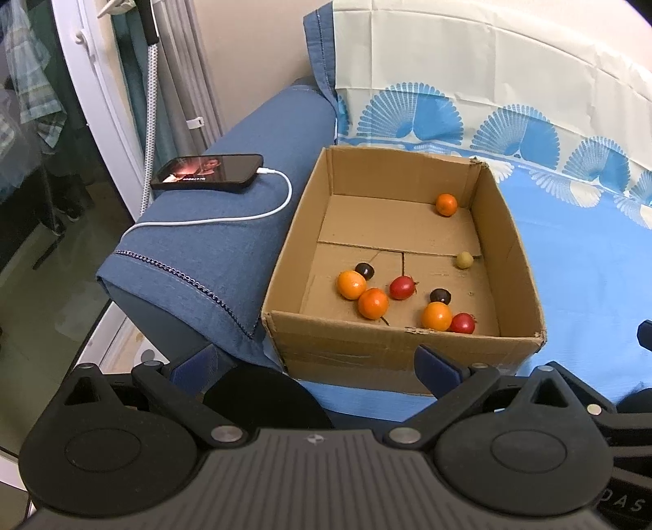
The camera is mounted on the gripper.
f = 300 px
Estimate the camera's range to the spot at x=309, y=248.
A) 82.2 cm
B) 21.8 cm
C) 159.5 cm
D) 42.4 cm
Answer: D)
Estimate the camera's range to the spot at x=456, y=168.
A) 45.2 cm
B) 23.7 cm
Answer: A)
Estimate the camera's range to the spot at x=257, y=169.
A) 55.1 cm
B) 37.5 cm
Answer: B)
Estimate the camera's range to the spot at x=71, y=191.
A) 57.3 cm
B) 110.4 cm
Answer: B)
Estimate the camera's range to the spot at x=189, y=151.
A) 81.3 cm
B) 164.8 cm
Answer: A)
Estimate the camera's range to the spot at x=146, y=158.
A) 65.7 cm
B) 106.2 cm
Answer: A)
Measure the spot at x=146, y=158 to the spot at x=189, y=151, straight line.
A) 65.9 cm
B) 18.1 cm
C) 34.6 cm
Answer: B)
